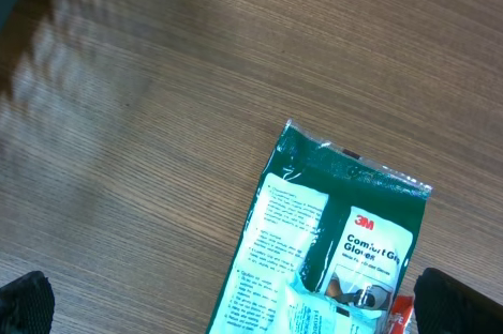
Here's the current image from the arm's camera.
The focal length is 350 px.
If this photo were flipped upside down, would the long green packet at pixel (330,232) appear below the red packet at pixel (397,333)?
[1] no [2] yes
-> [2] yes
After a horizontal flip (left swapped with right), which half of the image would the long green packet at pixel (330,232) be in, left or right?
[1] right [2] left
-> [2] left
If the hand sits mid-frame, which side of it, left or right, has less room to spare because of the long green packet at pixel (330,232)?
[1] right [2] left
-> [1] right
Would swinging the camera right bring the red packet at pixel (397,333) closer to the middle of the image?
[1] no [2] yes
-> [2] yes
